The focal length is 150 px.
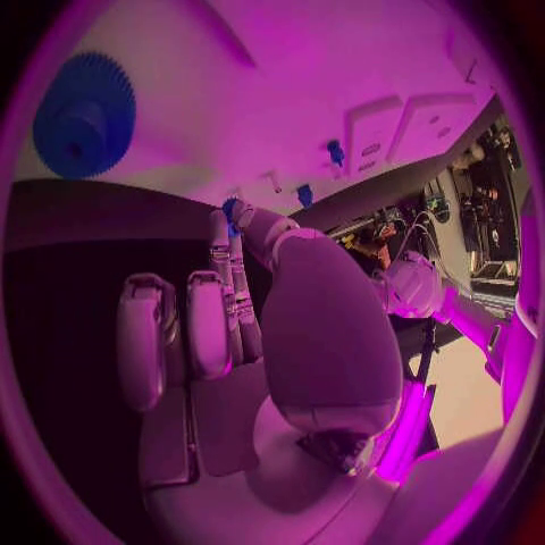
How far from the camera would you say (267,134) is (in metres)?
0.101

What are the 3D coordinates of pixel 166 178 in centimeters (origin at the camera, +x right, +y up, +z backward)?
(-8.5, 6.3, -10.3)

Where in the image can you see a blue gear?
(86, 115)

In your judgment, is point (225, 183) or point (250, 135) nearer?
point (250, 135)

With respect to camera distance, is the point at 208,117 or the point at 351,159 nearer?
the point at 208,117

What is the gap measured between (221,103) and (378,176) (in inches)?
10.97

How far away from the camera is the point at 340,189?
0.781 ft

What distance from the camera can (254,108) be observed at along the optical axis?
3.00 inches

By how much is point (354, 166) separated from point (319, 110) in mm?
104

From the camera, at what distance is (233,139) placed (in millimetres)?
95

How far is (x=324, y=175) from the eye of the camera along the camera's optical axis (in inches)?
7.25

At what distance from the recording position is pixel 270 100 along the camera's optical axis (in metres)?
0.073

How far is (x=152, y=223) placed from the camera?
6.25 inches

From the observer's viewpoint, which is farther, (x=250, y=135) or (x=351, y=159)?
(x=351, y=159)

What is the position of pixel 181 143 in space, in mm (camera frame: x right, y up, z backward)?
(-59, 70, -80)

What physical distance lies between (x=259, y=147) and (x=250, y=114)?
0.106 ft

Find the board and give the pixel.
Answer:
(285, 92)

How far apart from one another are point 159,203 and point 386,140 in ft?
0.831

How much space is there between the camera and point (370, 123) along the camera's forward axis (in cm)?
9.2
